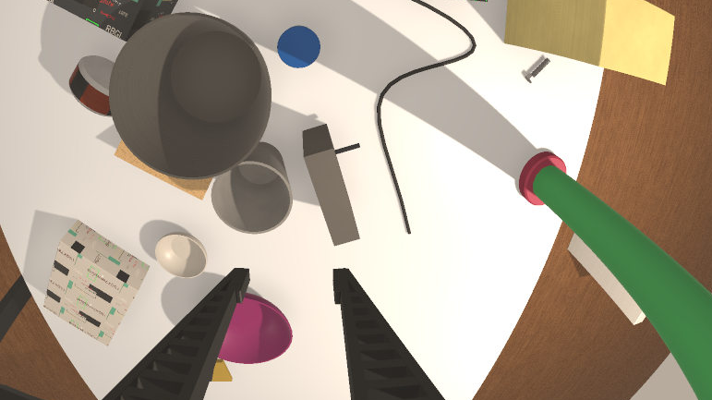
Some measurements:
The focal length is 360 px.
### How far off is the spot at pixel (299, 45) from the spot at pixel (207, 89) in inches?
Approx. 5.5 in.

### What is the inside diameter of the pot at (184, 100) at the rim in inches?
Approx. 6.1 in.

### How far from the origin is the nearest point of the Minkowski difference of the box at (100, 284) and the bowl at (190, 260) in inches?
Approx. 1.7 in.

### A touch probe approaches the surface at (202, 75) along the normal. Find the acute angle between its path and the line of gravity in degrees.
Approx. 0 deg.

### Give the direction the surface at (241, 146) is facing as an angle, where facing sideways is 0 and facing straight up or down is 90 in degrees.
Approx. 7 deg.

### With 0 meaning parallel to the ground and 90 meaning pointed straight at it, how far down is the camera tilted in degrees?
Approx. 60 deg.

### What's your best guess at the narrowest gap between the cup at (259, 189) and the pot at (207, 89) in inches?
Approx. 0.3 in.

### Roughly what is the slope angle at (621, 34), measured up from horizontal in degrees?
Approx. 0 deg.

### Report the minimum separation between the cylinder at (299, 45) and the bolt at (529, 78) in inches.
Approx. 11.6 in.

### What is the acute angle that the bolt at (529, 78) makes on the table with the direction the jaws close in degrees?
Approx. 46 deg.

